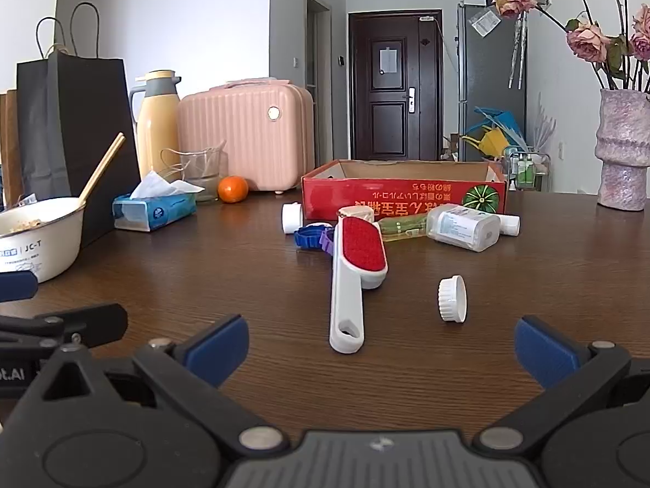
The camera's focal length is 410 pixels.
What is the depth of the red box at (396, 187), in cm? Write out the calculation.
Actual size ≈ 32.6 cm
Opposite edges: (302, 192), (505, 182)
Apparent size = √((505 - 302)² + (192 - 182)²) = 203 px
Depth = focal length × actual size / apparent size = 410 × 32.6 / 203 = 65.8 cm
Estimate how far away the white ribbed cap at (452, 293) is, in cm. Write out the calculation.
Actual size ≈ 3.8 cm
Opposite edges: (452, 277), (452, 321)
Apparent size = 321 - 277 = 44 px
Depth = focal length × actual size / apparent size = 410 × 3.8 / 44 = 35.4 cm
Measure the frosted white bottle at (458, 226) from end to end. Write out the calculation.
Actual size ≈ 10.1 cm
Opposite edges: (427, 218), (498, 236)
Apparent size = √((498 - 427)² + (236 - 218)²) = 73 px
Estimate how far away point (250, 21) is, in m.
2.85
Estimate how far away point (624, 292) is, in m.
0.39
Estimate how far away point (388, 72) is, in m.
4.90
